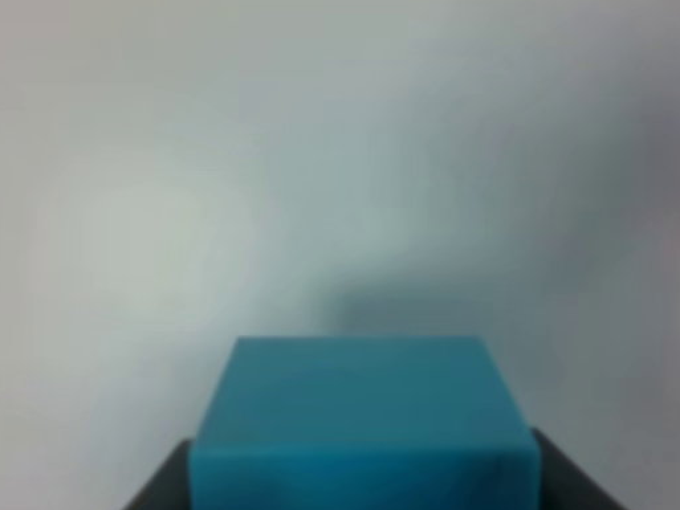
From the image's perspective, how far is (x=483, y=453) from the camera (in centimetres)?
10.4

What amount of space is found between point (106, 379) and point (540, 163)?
0.110 meters

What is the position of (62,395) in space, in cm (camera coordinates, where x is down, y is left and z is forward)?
(3.2, 6.4, 18.5)

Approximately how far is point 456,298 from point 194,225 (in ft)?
0.204

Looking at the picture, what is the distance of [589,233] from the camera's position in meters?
0.185

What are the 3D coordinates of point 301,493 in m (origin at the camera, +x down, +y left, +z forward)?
(0.031, 0.005, 0.103)

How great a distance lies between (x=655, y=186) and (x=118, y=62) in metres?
0.123

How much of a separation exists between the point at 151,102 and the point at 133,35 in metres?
0.015

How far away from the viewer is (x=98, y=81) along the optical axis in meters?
0.180

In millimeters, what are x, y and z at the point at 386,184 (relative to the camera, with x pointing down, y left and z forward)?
(-16, -10, 183)

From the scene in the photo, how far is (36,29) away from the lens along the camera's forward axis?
0.178 metres

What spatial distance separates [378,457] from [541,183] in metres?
0.099

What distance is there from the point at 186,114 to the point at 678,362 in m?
0.125

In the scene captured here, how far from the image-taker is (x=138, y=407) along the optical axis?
0.185 meters

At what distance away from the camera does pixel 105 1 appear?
17.8 cm

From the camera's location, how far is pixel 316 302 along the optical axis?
18.4cm

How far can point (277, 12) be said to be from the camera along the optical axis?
0.588ft

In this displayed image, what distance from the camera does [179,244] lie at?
183mm
